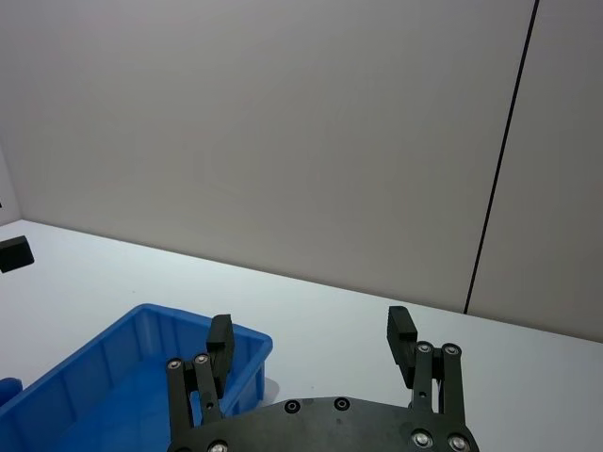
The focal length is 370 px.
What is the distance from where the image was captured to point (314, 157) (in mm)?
565

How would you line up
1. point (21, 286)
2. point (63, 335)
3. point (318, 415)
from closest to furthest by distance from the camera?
point (318, 415) → point (63, 335) → point (21, 286)

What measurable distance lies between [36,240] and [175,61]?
1.570 ft

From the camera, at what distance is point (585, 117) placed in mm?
421

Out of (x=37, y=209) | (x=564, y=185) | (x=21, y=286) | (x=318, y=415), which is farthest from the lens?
(x=37, y=209)

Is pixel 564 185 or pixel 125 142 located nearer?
pixel 564 185

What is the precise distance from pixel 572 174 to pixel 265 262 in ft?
1.541

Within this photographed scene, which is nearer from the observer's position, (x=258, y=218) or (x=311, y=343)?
(x=311, y=343)

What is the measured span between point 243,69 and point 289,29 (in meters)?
0.091

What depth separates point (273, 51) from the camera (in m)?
0.530

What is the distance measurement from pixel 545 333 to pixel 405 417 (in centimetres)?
51.9

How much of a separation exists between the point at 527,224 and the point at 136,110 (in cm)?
64.6

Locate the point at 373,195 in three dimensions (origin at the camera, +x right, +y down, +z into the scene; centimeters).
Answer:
(10.9, -4.6, 55.1)

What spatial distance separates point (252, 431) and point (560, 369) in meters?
0.500

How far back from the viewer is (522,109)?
0.442 meters

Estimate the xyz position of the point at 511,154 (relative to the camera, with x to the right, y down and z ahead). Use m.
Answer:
(0.265, -0.090, 0.464)

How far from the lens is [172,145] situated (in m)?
0.653

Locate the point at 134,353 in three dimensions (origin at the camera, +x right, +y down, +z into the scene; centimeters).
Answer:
(-19.8, 15.2, 44.0)

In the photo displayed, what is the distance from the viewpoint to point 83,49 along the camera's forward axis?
646 millimetres

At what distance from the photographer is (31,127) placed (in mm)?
766

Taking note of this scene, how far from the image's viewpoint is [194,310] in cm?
56.1

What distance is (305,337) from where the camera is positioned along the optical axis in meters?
0.510

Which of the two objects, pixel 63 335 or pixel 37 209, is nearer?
pixel 63 335
